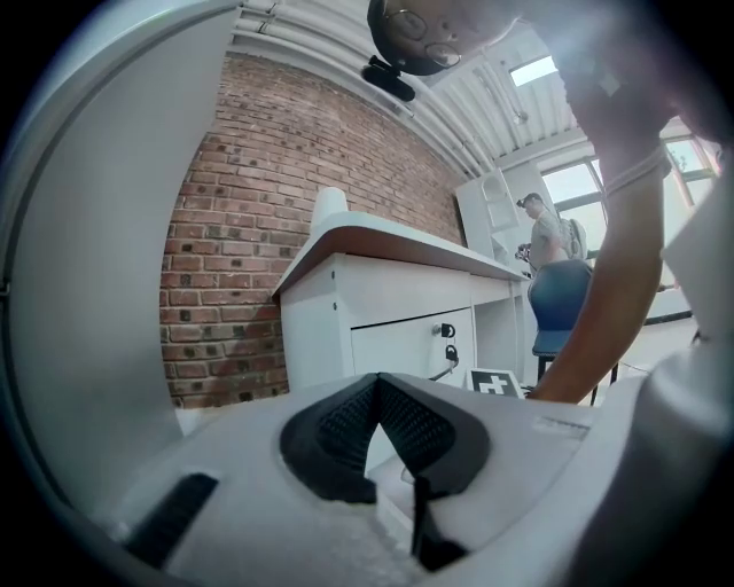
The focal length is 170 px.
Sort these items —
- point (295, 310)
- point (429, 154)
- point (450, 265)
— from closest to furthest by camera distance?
point (450, 265) < point (295, 310) < point (429, 154)

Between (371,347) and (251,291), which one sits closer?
(371,347)

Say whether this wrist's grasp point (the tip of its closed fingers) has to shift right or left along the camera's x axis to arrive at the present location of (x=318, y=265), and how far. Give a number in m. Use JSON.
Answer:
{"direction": "left", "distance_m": 0.076}

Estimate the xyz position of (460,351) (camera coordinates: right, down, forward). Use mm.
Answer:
(179, 122, 316)

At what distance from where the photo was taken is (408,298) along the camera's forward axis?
232mm

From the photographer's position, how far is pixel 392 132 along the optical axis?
127.9cm

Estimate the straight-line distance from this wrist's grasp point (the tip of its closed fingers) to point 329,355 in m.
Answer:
0.105

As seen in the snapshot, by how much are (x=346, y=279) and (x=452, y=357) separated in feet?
0.678

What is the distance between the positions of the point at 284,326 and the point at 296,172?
2.388 ft

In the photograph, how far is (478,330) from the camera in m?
0.818

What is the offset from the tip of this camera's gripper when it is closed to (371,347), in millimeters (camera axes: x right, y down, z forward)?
(-8, 11, 79)

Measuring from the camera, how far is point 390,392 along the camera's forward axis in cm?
9.4

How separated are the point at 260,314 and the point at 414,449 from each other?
0.662 metres

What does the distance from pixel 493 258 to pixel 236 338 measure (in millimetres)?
1978

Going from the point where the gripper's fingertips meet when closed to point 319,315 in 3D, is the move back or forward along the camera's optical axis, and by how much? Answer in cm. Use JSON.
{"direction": "forward", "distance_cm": 10.7}

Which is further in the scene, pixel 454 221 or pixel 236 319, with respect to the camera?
pixel 454 221

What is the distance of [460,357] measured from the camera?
0.315 m

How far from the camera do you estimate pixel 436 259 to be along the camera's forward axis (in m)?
0.236

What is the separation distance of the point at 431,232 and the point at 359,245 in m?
1.380

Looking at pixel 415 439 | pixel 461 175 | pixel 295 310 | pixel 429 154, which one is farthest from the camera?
pixel 461 175

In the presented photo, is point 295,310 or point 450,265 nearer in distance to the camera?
point 450,265

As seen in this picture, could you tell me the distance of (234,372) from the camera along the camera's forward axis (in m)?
0.487

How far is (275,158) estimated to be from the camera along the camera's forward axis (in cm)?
64.8

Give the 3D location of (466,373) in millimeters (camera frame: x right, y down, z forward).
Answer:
(207, 180, 331)

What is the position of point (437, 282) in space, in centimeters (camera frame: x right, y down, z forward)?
(11.1, -1.4, 28.0)

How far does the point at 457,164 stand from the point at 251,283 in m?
2.937

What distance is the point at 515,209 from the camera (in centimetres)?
126.4
